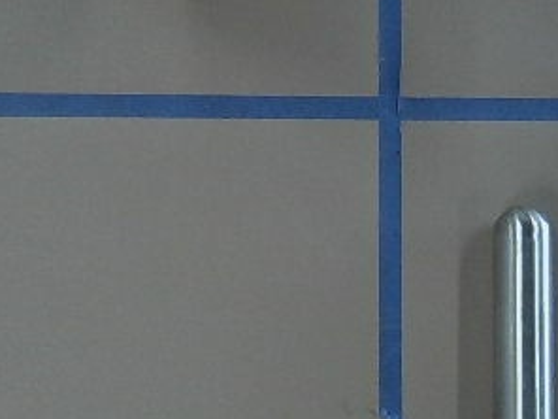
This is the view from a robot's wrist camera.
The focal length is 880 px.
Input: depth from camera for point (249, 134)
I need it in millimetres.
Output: About 373 mm.
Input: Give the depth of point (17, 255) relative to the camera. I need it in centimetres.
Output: About 37 cm.
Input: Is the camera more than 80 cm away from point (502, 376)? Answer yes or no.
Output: No.
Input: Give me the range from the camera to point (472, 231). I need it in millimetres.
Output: About 372 mm.
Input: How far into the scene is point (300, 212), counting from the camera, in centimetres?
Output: About 37 cm.
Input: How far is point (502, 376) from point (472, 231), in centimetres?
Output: About 6 cm.
